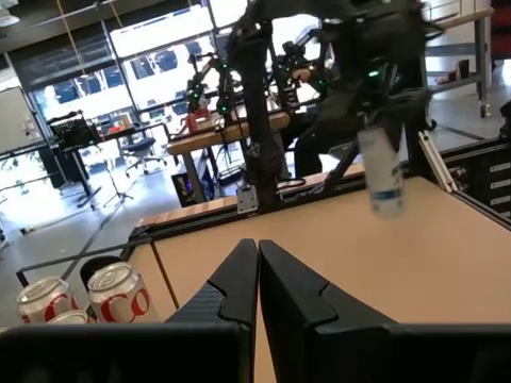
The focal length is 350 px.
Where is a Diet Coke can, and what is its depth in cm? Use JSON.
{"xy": [117, 294], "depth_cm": 40.2}
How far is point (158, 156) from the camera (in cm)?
450.5
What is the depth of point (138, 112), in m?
4.42
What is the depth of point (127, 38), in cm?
421.2
